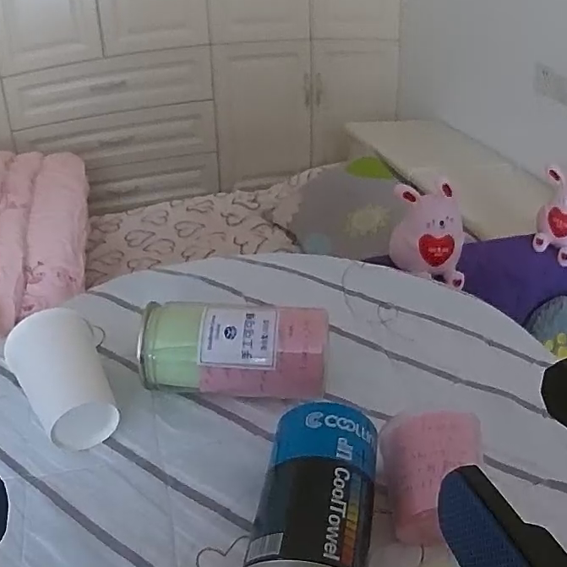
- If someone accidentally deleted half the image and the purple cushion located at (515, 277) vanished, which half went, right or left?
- Right
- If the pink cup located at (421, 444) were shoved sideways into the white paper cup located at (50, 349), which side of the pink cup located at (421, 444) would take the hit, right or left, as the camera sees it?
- Left
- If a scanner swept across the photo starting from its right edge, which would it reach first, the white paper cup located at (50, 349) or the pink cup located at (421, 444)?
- The pink cup
